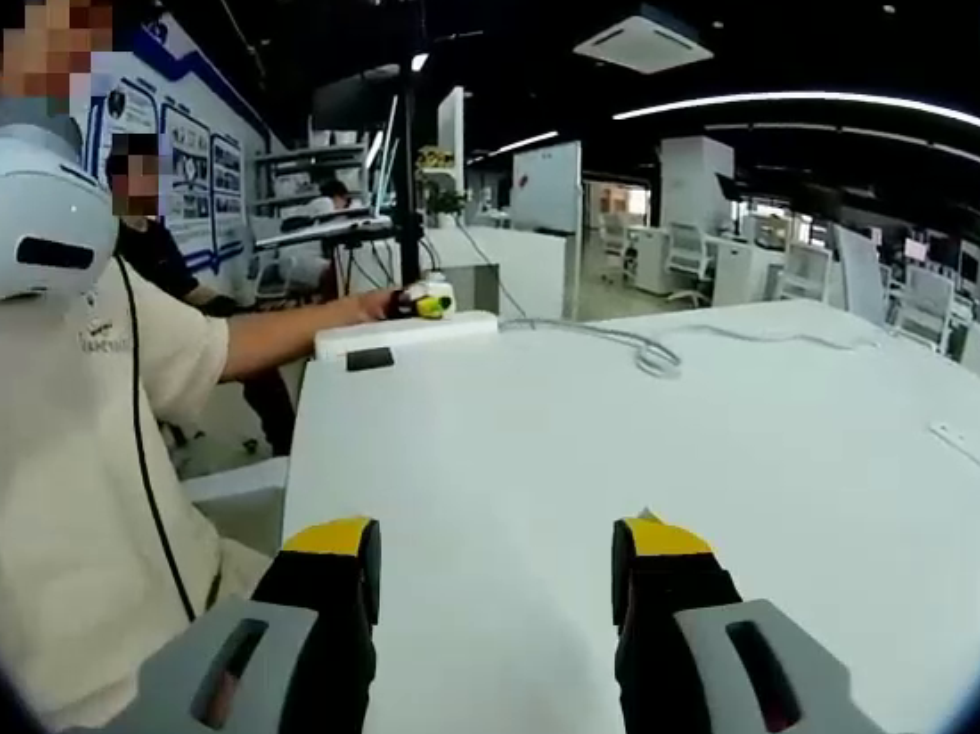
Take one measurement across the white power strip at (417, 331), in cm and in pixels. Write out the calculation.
Actual span ≈ 22.2 cm
Opposite edges: (316, 346), (496, 320)
Span in pixels = √((496 - 316)² + (346 - 320)²) = 182 px
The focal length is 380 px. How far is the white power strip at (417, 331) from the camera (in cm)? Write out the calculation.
Depth = focal length · actual span / span in pixels = 380 · 22.2 / 182 = 46.4 cm
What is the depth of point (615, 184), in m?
5.49
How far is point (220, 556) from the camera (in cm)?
21.9
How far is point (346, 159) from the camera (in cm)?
417.8
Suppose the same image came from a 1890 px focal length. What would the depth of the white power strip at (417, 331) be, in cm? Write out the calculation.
Depth = focal length · actual span / span in pixels = 1890 · 22.2 / 182 = 230.5 cm
